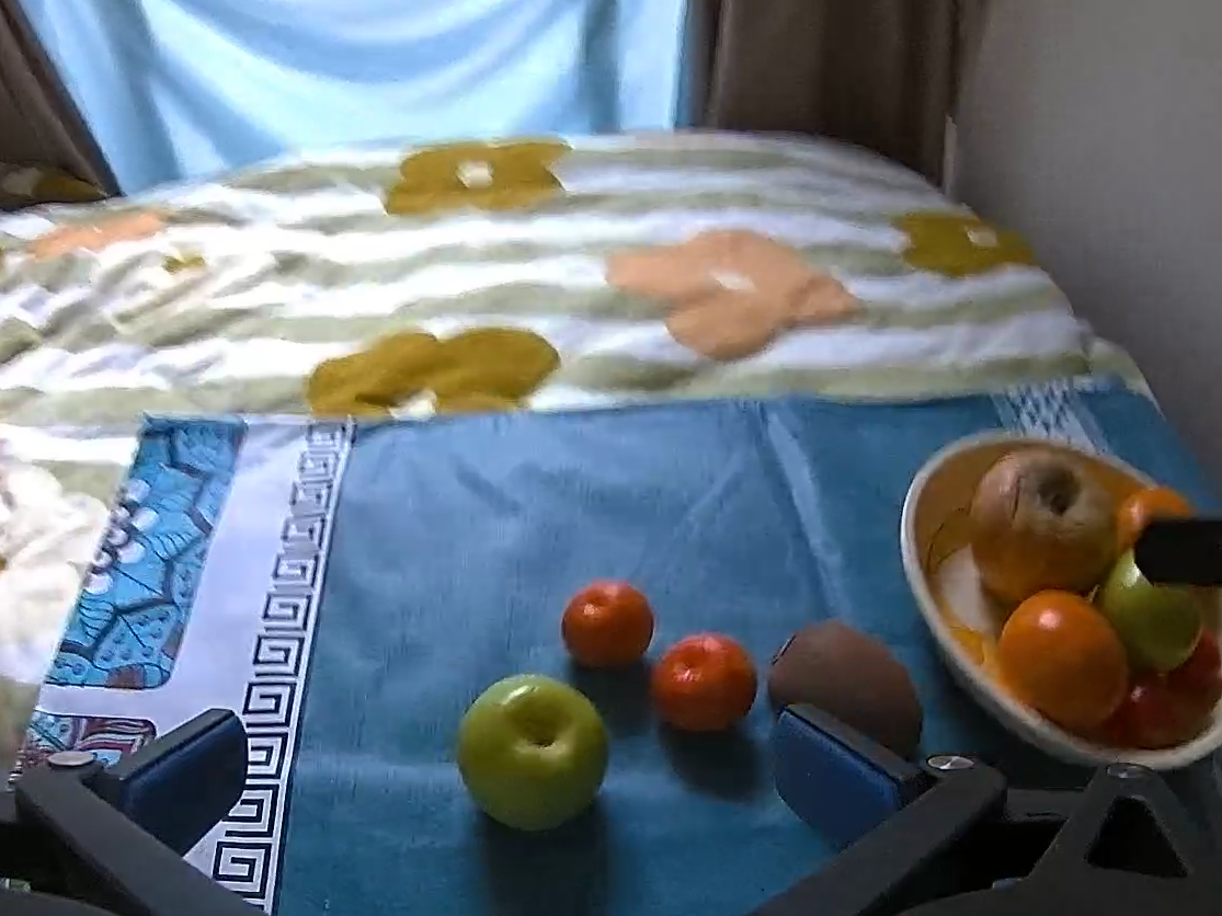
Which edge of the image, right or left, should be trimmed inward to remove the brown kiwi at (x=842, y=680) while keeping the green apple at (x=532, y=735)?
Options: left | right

right

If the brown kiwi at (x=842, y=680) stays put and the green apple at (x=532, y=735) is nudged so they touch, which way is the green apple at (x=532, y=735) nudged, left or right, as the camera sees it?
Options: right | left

right

